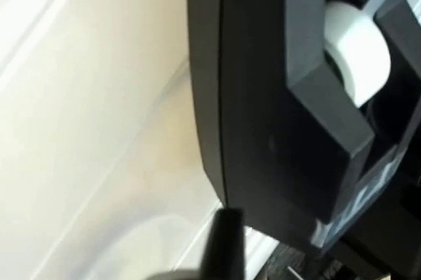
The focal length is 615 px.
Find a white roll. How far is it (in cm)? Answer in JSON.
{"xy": [357, 54], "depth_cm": 19.5}
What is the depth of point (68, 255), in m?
0.239
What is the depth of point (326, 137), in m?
0.191
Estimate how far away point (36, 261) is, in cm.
22.3
